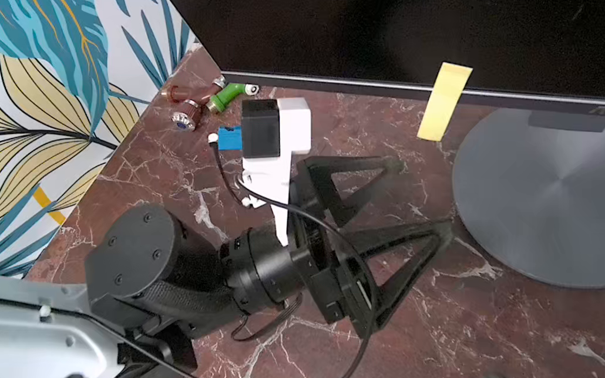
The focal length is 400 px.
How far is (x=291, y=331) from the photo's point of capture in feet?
1.44

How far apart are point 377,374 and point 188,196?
1.072 feet

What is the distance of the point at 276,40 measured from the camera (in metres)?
0.31

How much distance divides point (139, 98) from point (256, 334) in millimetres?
485

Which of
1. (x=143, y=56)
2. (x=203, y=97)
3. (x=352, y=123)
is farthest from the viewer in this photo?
(x=143, y=56)

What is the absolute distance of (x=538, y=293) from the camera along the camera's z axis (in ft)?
1.27

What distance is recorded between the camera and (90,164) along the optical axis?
0.68m

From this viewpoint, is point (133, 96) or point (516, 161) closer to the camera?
point (516, 161)

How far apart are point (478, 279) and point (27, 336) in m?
0.38

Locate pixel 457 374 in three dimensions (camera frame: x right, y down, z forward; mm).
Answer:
(141, 157, 380)

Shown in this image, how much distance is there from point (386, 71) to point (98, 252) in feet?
0.77

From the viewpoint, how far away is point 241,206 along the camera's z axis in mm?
526

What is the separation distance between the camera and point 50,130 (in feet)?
1.98

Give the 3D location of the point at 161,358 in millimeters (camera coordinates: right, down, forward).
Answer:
(-102, 112, 284)

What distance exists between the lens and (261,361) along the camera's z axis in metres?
0.43

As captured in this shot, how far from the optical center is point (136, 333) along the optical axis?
27.1cm

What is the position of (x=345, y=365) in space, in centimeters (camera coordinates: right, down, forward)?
(4.2, 16.4, 40.9)

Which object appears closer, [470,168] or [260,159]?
[260,159]

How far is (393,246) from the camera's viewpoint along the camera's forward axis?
249 mm

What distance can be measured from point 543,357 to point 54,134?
2.271 ft

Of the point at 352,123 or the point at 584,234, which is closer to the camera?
the point at 584,234

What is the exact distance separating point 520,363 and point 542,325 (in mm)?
38

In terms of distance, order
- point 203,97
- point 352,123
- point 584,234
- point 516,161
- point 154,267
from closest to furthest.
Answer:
point 154,267 < point 584,234 < point 516,161 < point 352,123 < point 203,97
